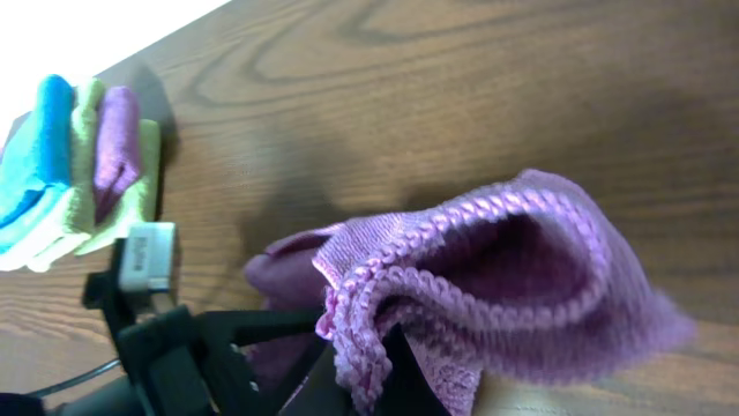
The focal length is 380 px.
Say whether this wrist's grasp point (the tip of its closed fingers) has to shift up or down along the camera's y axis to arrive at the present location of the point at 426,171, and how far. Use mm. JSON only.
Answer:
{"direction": "up", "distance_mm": 56}

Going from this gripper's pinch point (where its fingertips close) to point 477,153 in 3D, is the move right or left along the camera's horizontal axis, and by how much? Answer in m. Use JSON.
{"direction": "right", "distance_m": 0.065}

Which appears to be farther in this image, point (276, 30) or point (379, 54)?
point (276, 30)

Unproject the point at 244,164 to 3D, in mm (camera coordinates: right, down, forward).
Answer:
(-103, -35, 317)

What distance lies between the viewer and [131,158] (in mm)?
336

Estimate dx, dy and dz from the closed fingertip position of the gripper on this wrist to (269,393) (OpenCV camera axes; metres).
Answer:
(-0.046, 0.054, 0.082)

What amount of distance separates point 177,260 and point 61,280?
33.0cm

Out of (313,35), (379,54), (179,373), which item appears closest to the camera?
(179,373)

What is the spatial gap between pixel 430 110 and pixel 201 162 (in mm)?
223

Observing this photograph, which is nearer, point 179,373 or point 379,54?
point 179,373

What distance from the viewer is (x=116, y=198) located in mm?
348

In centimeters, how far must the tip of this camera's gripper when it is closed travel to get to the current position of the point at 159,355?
11.3

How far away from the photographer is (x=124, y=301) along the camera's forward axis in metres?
0.19

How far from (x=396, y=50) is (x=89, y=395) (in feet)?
0.87

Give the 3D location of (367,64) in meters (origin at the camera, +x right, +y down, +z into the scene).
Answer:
(0.001, -0.105, 0.276)

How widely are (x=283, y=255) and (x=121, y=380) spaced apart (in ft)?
0.34

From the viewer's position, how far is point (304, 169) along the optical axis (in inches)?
11.09

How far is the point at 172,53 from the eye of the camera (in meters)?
0.43

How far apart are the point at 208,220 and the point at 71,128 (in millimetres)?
164

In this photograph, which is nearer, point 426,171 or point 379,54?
point 426,171

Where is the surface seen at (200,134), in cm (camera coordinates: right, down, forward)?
(-16.0, -6.9, 36.0)

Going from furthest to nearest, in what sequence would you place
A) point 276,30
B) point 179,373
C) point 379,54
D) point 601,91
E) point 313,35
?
point 276,30 > point 313,35 > point 379,54 > point 601,91 > point 179,373

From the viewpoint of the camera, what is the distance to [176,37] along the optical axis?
1.425ft

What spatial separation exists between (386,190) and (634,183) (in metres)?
0.13

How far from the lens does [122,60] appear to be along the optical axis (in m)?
0.49

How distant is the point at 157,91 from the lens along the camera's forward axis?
16.67 inches

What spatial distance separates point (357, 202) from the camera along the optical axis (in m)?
0.25
